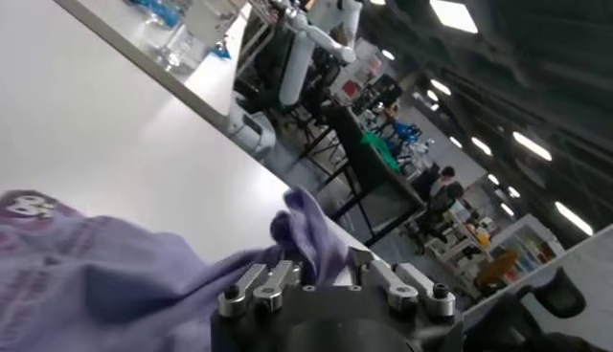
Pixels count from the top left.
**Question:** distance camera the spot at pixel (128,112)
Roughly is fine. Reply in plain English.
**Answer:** 38 cm, roughly.

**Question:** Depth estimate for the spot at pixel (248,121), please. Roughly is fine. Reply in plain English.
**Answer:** Approximately 219 cm.

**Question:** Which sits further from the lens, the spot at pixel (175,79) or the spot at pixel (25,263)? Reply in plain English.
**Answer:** The spot at pixel (175,79) is further away.

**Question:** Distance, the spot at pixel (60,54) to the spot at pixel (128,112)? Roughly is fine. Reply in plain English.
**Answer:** 9 cm or so.

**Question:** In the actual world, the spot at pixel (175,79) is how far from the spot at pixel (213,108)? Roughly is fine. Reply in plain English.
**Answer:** Roughly 8 cm in a straight line.

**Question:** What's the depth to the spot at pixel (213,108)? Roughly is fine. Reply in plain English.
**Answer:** It's 57 cm away.

